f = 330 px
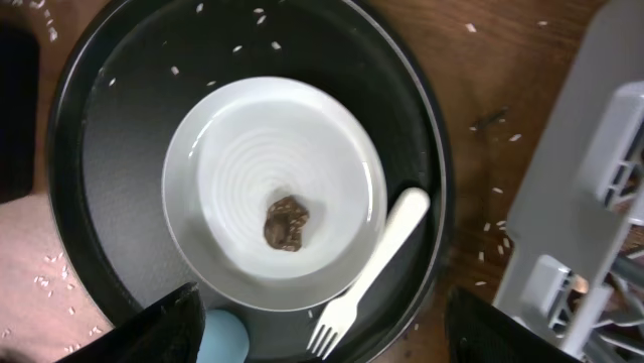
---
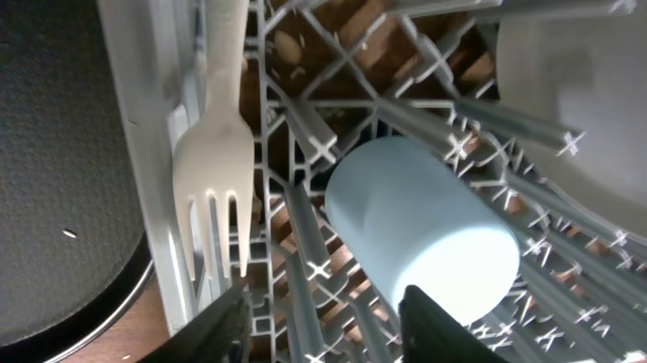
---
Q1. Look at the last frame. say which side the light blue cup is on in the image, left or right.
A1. right

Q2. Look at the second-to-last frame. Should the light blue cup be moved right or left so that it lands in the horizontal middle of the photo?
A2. right

